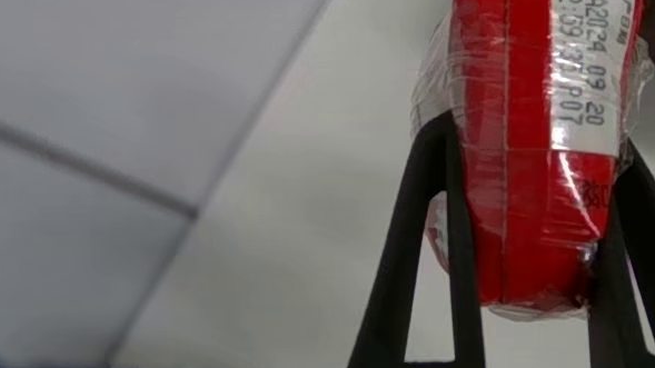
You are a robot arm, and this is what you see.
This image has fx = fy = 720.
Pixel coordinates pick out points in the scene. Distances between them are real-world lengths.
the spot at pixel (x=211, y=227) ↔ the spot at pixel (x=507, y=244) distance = 37 cm.
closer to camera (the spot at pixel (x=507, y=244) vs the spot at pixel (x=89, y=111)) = The spot at pixel (x=507, y=244).
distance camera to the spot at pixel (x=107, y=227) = 44 cm.
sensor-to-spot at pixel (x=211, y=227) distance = 46 cm.
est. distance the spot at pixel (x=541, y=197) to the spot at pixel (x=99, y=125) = 35 cm.
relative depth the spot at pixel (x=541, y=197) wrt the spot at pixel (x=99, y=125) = -31 cm.
